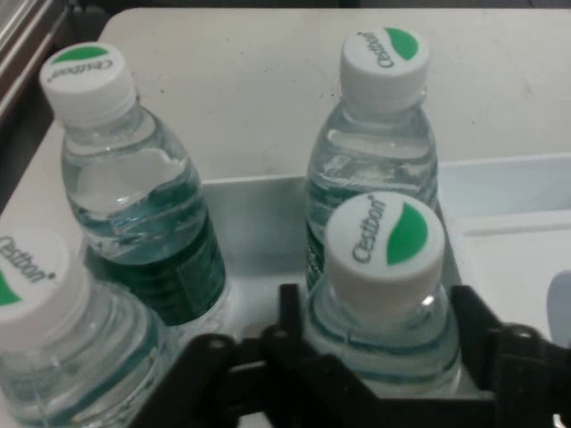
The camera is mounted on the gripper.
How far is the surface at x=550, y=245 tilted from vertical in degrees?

86°

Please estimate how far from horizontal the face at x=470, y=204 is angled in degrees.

78°

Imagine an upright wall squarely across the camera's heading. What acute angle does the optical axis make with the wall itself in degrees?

39°

